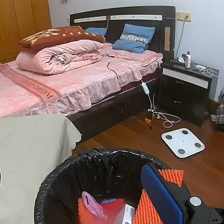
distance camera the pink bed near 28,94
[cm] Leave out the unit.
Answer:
98.7
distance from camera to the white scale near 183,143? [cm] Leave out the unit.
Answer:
121.9
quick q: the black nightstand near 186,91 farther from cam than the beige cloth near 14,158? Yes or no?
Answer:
Yes.
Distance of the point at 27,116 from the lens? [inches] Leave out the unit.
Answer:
24.9
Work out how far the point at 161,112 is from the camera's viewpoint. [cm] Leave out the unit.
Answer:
162.2
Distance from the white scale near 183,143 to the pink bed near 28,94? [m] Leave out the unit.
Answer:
1.147
